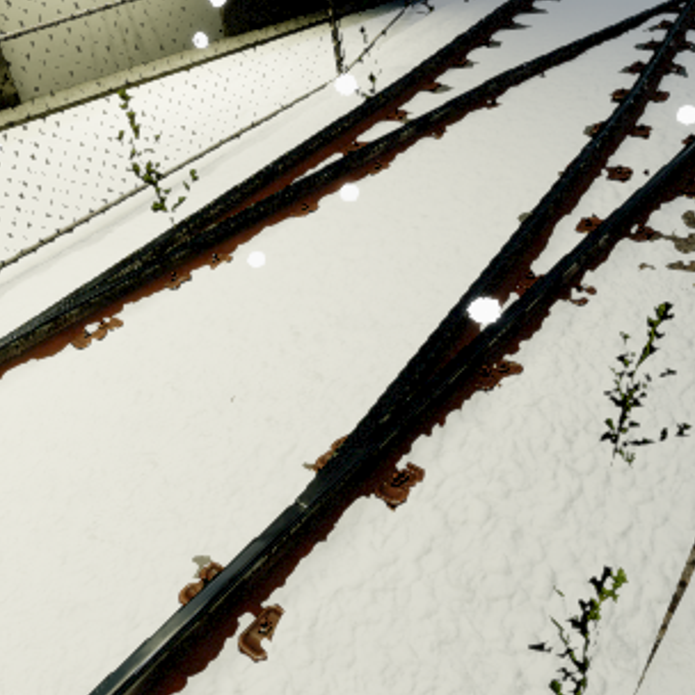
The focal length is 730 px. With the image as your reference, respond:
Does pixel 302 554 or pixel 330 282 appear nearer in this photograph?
pixel 302 554

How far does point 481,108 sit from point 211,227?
2.89 meters

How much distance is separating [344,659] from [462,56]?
6454 mm

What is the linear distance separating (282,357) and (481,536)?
147 centimetres

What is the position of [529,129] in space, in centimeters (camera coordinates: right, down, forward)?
(148, -179, 565)

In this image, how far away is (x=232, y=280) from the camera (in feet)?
14.6

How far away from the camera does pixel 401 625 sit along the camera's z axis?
8.32 ft

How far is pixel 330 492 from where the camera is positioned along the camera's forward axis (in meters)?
2.79

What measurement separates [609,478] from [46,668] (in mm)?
2095

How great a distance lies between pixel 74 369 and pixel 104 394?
1.01 ft

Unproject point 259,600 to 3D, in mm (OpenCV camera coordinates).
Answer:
(-286, 836, 2650)

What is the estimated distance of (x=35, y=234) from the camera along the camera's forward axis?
5.82 metres

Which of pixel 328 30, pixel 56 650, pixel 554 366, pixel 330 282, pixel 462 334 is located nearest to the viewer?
pixel 56 650

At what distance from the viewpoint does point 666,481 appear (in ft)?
9.49

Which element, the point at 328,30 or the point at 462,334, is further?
the point at 328,30

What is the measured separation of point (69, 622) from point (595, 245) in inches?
117

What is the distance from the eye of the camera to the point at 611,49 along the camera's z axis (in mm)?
6944

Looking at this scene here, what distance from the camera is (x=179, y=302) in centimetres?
432

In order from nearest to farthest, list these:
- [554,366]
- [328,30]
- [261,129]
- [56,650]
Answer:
[56,650] < [554,366] < [261,129] < [328,30]

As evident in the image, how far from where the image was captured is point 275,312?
4.10 meters

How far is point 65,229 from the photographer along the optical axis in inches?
217

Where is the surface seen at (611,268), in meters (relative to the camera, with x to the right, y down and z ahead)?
(1.47, -0.45, 3.91)

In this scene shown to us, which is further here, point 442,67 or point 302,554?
point 442,67
